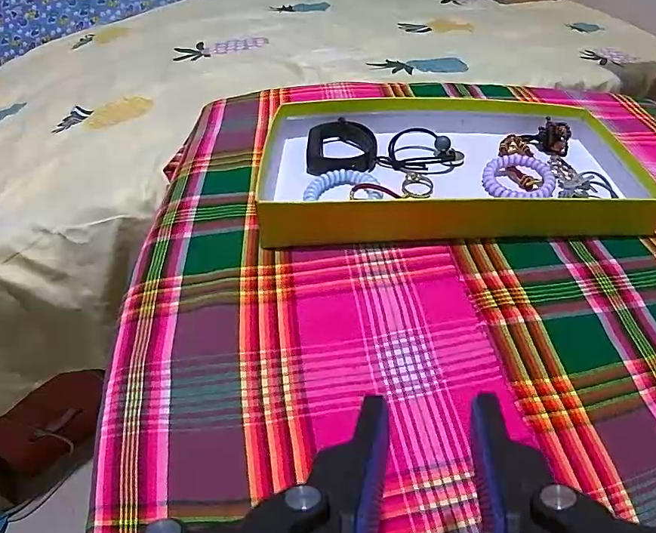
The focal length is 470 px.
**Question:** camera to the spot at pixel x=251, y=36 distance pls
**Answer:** ~930mm.

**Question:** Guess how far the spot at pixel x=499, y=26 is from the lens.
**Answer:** ~990mm.

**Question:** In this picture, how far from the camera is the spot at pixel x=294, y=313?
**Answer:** ~248mm.

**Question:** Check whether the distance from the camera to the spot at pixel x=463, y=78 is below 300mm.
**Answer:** No.

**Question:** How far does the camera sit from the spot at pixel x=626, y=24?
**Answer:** ~1115mm.

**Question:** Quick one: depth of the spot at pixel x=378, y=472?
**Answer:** ~94mm.

